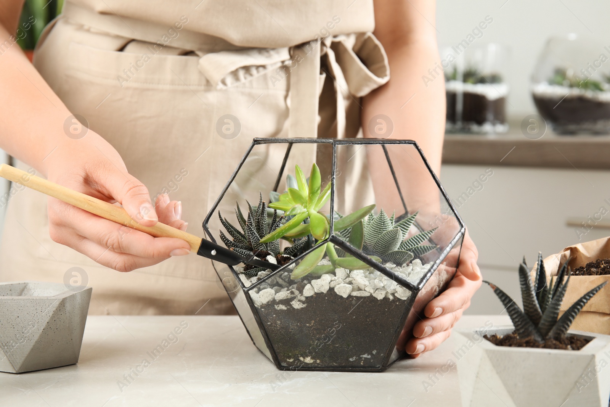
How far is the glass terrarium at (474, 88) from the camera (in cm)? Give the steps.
Edges: (474, 45), (474, 133)
Physical size ≈ 19.3 cm
Size in the image = 133 − 45 = 88 px
Focal length ≈ 1400 px
Distance from the camera = focal length × physical size / size in the image = 1400 × 19.3 / 88 = 307.0 cm
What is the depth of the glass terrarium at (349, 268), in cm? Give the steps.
Edges: (204, 233), (464, 233)
Physical size ≈ 22.6 cm
Size in the image = 464 − 204 = 260 px
Distance from the camera = focal length × physical size / size in the image = 1400 × 22.6 / 260 = 121.7 cm
